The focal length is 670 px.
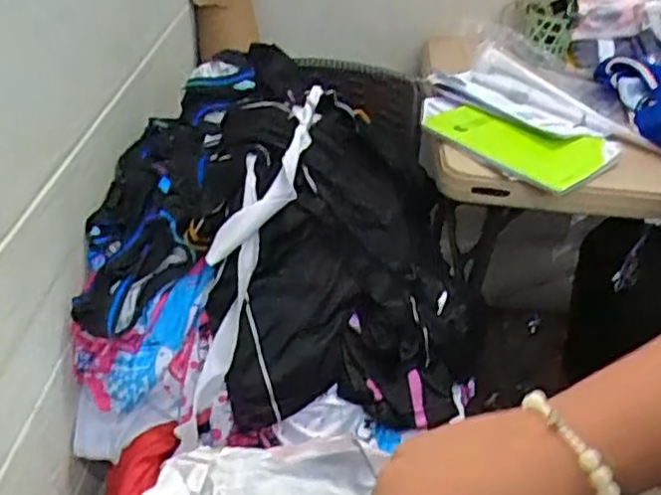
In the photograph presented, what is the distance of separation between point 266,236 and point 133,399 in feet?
0.832

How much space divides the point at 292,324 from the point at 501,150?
0.425 meters

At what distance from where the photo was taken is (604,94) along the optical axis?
119.6 cm

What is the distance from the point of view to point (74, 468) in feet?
2.812

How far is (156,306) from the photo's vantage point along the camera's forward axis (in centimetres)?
81.0

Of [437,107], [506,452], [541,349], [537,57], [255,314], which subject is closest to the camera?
[506,452]

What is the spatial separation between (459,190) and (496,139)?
0.136m

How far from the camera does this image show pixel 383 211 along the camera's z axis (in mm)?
895

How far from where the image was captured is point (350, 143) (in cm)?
93.8

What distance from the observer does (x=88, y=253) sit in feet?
2.788

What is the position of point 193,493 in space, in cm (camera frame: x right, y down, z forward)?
(-11.1, 20.1, 54.9)

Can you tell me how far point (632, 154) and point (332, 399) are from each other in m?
0.573

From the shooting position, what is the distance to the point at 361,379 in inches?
33.23

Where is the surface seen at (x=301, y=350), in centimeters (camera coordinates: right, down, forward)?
(-3.5, 12.4, 80.9)

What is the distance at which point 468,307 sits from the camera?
3.218 ft

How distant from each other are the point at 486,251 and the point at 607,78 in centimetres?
37.6

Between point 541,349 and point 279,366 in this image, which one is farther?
point 541,349

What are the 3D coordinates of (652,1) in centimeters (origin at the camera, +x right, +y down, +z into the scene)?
(61.6, -47.1, 128.8)

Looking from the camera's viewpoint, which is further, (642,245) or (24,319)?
(642,245)

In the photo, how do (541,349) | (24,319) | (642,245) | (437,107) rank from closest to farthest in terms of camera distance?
1. (24,319)
2. (642,245)
3. (437,107)
4. (541,349)

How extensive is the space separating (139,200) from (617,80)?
85.0cm

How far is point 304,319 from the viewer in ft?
2.687

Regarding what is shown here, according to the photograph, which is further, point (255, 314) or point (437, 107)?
point (437, 107)
